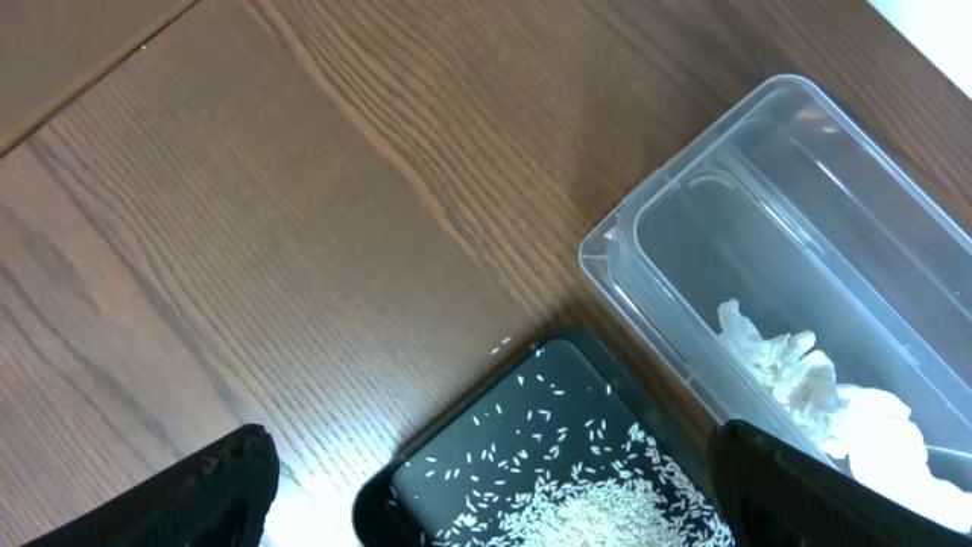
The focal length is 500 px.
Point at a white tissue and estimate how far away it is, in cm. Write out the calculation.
Pixel: (858, 426)
Opposite edges: (820, 449), (869, 389)
Size in pixels = √((869 - 820)² + (449 - 389)²) = 77 px
Actual size ≈ 4.9 cm
Distance = focal length × actual size / size in pixels = 500 × 4.9 / 77 = 31.8 cm
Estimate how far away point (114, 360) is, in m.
0.349
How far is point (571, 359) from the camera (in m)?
0.342
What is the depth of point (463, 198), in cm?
36.1
